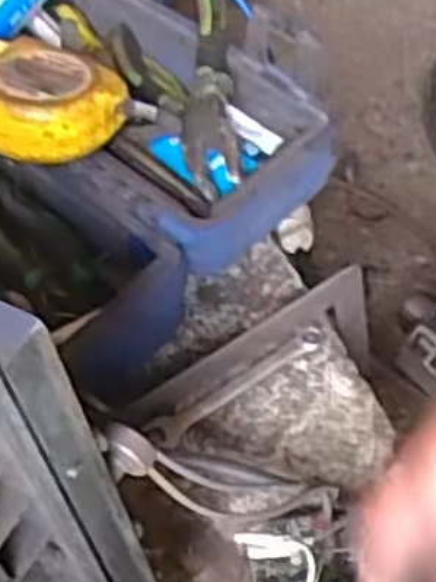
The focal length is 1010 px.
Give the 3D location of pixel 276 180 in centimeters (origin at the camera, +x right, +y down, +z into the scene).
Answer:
(3.1, -5.7, 53.5)

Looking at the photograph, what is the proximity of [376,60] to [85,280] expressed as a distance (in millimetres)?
669

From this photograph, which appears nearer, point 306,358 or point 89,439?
point 89,439

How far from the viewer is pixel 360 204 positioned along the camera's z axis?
989 millimetres

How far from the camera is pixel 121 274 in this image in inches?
22.56

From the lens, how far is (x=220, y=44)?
590 millimetres

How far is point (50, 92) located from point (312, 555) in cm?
27.4

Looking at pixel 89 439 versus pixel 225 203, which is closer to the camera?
pixel 89 439

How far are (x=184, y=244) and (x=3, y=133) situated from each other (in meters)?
0.107

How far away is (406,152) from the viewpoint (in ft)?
3.398

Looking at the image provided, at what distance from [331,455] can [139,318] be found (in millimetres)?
121

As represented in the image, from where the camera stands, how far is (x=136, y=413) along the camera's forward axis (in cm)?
53.1

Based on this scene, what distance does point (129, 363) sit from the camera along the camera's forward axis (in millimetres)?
545

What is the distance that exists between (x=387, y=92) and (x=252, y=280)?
0.561 m

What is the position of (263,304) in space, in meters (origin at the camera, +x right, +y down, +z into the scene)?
(0.026, 0.008, 0.574)

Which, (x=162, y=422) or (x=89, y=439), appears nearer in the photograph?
(x=89, y=439)

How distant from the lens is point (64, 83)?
537 millimetres

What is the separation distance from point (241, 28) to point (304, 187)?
0.338ft

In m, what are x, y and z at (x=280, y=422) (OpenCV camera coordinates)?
(0.033, 0.069, 0.527)

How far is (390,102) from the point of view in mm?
1072

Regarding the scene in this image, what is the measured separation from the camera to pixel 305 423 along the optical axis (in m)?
0.524
